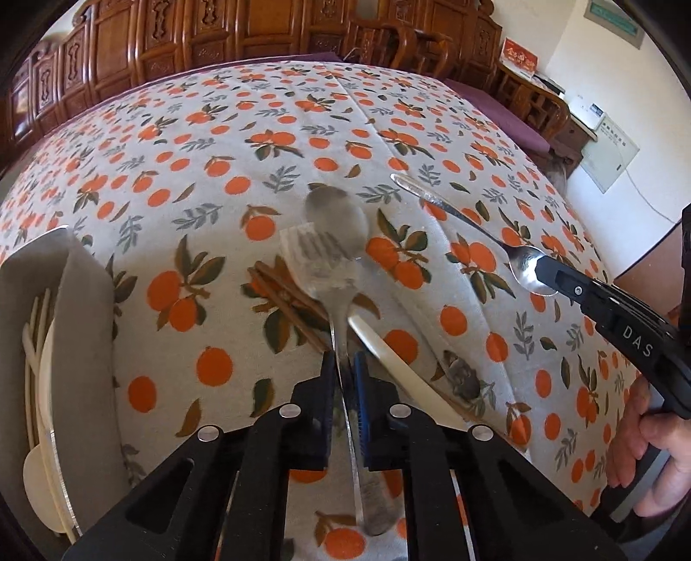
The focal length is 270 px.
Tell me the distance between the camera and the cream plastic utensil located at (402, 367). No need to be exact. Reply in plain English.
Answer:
The depth is 13cm.
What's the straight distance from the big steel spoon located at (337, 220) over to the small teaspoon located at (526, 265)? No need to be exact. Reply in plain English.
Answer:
Around 14cm, point to point.
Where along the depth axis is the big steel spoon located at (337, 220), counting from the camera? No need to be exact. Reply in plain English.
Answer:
The big steel spoon located at (337, 220) sits about 16cm away.
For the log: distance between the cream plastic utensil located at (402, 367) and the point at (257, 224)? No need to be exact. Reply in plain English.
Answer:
Best guess: 13cm.
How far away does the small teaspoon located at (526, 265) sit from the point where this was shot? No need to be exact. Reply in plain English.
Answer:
The small teaspoon located at (526, 265) sits about 15cm away.
